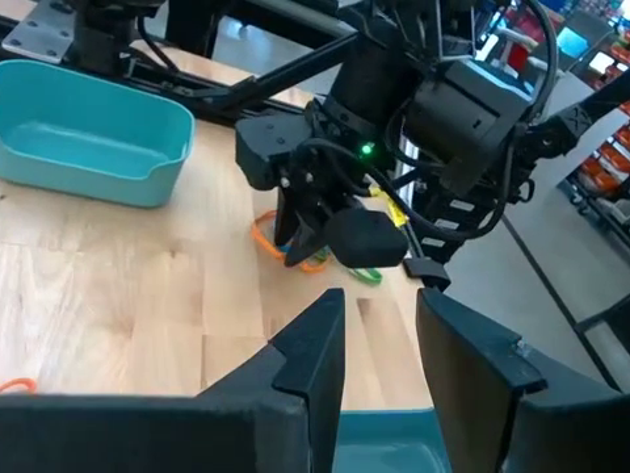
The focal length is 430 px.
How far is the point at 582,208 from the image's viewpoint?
3171 millimetres

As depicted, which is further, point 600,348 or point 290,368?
point 600,348

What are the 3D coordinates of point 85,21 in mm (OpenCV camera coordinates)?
(-228, -214, 439)

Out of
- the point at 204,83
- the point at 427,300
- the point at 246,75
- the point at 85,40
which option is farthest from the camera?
the point at 246,75

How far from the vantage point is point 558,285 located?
224.6 centimetres

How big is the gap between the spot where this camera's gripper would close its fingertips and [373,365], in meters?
0.26

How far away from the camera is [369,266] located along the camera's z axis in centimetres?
30.4

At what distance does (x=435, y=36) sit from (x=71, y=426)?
0.27 metres

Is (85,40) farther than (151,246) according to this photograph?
Yes

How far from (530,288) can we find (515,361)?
2328mm

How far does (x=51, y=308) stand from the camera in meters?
0.29

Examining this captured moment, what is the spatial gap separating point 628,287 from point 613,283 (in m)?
0.12

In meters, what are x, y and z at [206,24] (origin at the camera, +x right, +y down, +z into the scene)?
(-0.196, -0.386, 0.788)

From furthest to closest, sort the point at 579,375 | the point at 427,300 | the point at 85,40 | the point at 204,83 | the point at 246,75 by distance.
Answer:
the point at 246,75 > the point at 204,83 > the point at 85,40 > the point at 427,300 > the point at 579,375

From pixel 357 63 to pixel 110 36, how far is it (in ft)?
0.98

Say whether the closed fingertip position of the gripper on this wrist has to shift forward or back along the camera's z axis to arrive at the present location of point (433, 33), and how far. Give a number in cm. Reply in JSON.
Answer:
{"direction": "forward", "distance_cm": 14.1}

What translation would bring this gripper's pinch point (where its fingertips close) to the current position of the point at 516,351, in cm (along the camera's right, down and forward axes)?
(1.7, -0.1, -3.9)

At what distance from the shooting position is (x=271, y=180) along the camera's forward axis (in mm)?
295

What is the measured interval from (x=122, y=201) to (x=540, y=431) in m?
0.38

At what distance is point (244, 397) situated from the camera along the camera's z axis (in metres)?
0.06

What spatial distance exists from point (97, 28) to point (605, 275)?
298.9 cm

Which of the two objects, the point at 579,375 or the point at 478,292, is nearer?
the point at 579,375

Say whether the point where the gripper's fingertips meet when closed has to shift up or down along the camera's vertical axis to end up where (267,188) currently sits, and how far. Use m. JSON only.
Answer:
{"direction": "up", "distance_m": 0.053}

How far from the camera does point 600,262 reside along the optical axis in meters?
2.68

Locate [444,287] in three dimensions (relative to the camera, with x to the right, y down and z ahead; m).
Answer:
(0.147, 0.057, 0.474)

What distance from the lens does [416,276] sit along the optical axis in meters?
0.46

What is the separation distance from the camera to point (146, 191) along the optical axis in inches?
14.44
